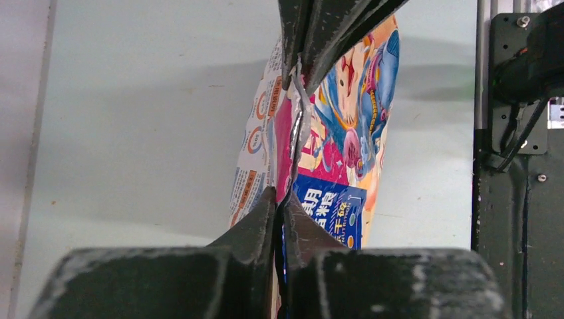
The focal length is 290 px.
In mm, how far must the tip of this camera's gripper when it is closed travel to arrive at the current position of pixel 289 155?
30

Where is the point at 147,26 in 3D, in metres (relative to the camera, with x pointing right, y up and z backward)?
(-0.233, 0.228, -0.485)

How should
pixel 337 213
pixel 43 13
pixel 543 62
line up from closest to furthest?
1. pixel 337 213
2. pixel 543 62
3. pixel 43 13

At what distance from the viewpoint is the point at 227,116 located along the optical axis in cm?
45.3

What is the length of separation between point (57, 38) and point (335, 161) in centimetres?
58.5

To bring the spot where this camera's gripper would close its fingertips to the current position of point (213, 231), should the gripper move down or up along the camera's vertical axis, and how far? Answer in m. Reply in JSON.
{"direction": "down", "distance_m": 0.093}

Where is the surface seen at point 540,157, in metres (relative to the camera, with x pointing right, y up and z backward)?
(0.351, 0.003, -0.388)

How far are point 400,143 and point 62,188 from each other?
1.826 ft

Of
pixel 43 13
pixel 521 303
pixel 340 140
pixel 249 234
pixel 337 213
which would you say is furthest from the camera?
pixel 43 13

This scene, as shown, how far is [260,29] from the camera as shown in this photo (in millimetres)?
459

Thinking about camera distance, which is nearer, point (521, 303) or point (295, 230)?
point (295, 230)

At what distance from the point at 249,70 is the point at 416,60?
255mm

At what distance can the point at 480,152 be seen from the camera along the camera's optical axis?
1.314 feet

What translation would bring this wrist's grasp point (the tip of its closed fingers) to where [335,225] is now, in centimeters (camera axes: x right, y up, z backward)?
(4.4, -3.6, -8.4)

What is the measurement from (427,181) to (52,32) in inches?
26.98

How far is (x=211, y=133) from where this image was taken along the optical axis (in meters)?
0.455

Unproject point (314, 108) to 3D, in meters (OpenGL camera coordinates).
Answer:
(0.019, 0.031, -0.175)

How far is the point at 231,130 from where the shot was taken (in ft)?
1.479

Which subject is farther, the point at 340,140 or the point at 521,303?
the point at 521,303

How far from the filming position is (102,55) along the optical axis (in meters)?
0.493

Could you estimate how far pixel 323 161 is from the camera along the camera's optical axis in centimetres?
18.2

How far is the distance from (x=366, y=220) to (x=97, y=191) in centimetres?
43.5

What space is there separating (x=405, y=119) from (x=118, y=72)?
475mm

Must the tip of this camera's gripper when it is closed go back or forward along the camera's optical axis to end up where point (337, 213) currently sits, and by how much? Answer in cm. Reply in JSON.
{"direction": "forward", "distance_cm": 8.1}

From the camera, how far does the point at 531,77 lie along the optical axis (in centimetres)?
30.8

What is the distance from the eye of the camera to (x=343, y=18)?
99 mm
